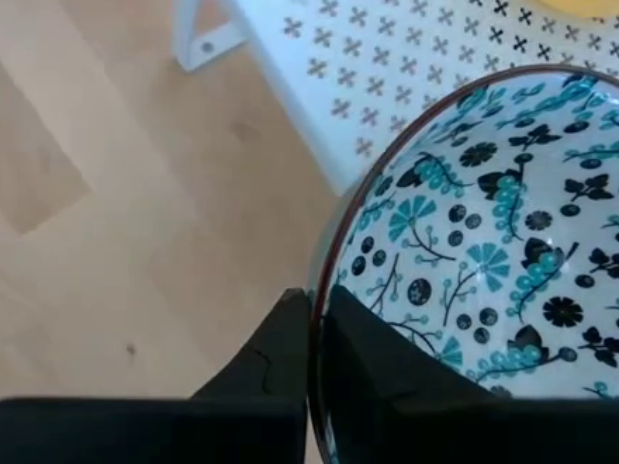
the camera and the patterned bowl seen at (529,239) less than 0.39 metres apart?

yes

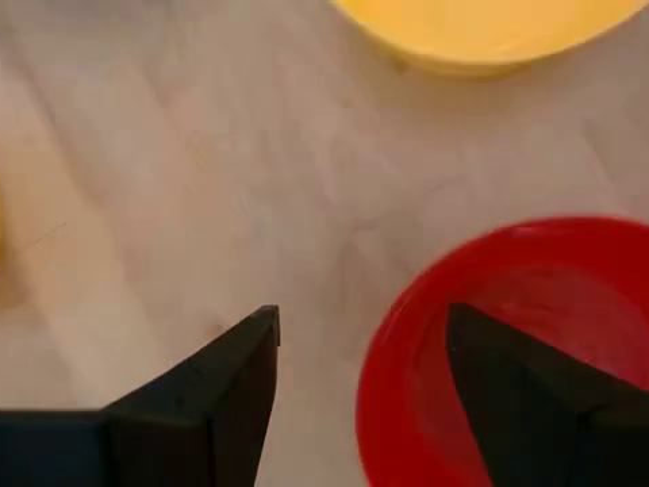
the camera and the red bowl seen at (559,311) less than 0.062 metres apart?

no

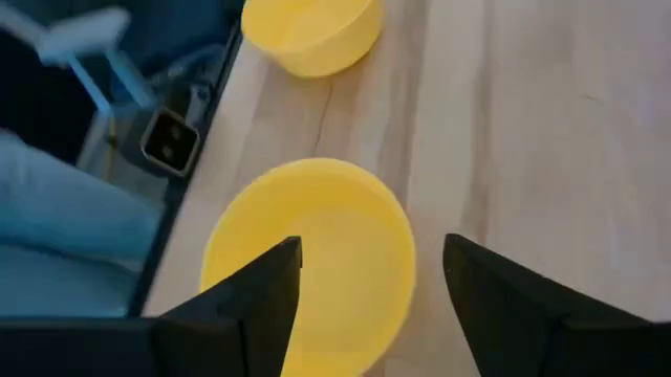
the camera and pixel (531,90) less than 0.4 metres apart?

yes

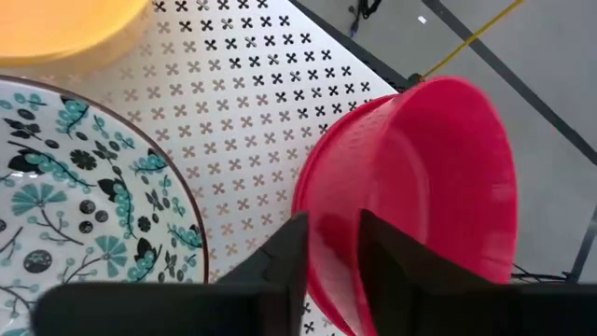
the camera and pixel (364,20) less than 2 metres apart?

yes

